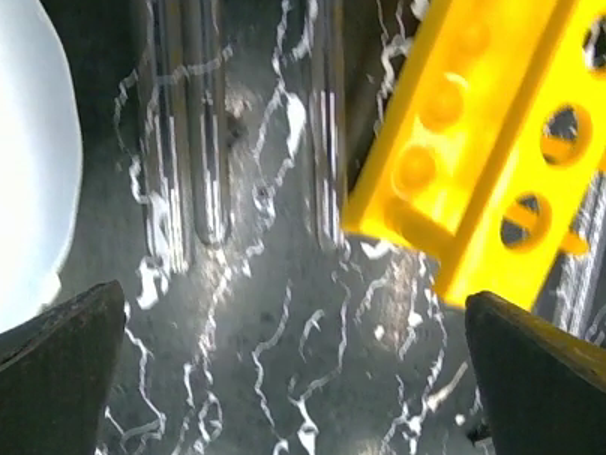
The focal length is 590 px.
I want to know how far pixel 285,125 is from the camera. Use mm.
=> 257mm
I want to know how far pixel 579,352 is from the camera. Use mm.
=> 101mm
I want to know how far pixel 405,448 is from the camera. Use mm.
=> 344mm
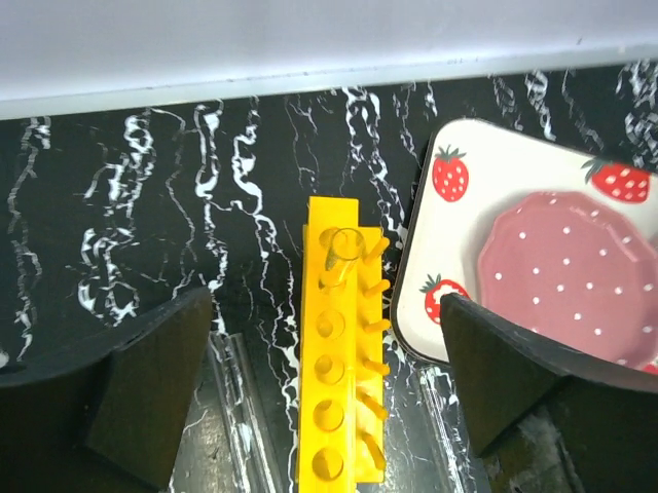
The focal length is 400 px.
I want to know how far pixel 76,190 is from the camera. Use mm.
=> 392mm
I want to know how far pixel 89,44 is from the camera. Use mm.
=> 366mm
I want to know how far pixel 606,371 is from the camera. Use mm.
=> 80mm
